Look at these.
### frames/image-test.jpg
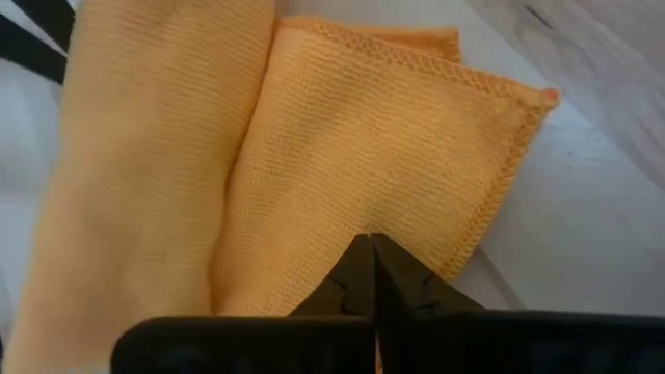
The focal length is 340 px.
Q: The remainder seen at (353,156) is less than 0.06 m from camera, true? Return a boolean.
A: false
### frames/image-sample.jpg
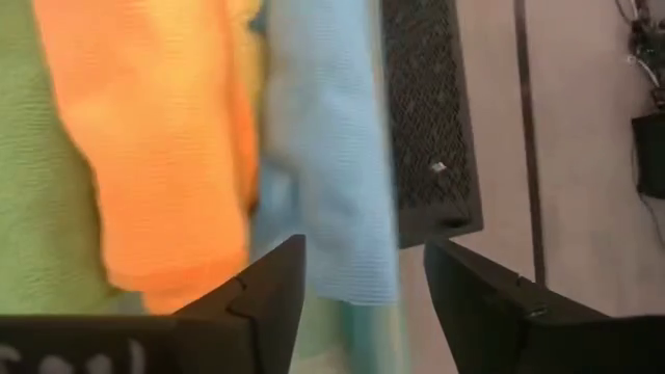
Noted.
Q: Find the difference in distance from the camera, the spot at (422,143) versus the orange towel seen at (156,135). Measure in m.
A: approximately 0.472 m
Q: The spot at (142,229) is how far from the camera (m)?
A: approximately 0.131 m
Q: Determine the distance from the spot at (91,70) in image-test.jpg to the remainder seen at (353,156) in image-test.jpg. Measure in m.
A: approximately 0.090 m
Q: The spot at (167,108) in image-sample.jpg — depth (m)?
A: approximately 0.127 m
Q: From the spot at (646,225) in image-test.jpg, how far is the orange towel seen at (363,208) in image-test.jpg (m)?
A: approximately 0.073 m
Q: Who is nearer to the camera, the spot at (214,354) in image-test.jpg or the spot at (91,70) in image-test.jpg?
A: the spot at (214,354) in image-test.jpg
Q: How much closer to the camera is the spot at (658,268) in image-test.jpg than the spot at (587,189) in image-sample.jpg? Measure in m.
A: 1.700 m
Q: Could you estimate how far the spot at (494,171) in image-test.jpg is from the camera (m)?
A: approximately 0.097 m
